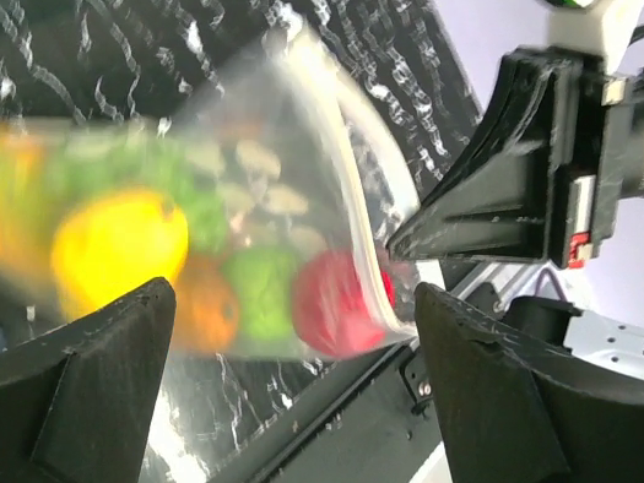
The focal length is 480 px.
Operator: Tell me the distance between the camera and point [404, 425]. (in inches) Roughly is fine.
Robot: 21 inches
Operator: Less than 6 inches from the camera: is that where point [134, 335] is? (yes/no)
Robot: yes
Operator: Check whether the distance from the camera to point [575, 243] exceeds 7 inches. (yes/no)
Robot: yes
Operator: i need the depth for point [626, 107]
(in inches) Roughly is fine.
Robot: 8 inches
Operator: what is distance of point [443, 226] to the camera
(in inches) Roughly is fine.
Robot: 10 inches
Operator: Estimate how far from the lens point [55, 459] is. (in inches) Roughly is fine.
Robot: 3 inches
Operator: Now find how far point [626, 107] is from point [443, 226]. (in inches) Roughly is fine.
Robot: 4 inches
